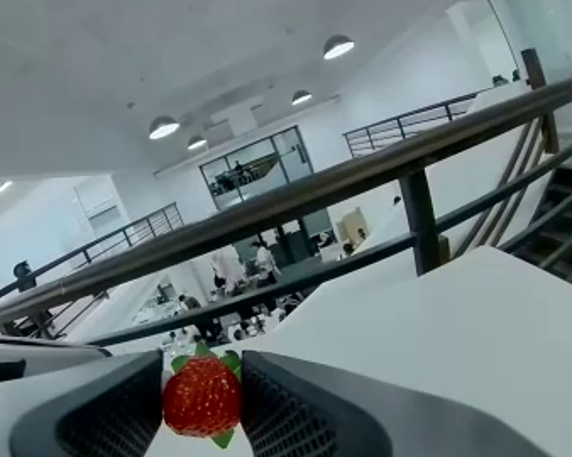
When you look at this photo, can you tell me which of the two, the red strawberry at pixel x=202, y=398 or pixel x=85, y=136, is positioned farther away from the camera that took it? Pixel x=85, y=136.
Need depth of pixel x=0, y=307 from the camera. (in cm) Approx. 48.9 centimetres.
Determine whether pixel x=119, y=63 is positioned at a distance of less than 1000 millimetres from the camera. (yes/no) No.
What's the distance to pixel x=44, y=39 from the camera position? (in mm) Approx. 1625 millimetres.
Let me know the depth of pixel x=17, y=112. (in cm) Approx. 189.5 centimetres.
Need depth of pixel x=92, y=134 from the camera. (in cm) Approx. 347.4 centimetres.
